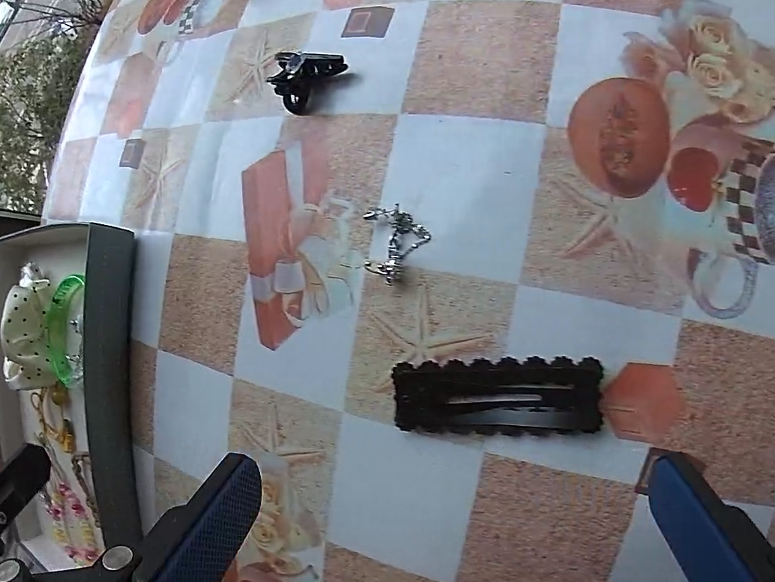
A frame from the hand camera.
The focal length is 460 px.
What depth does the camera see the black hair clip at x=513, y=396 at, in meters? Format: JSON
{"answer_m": 0.171}
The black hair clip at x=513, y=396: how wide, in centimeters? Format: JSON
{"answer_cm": 2.7}
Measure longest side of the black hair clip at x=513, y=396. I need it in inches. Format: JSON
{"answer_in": 3.1}
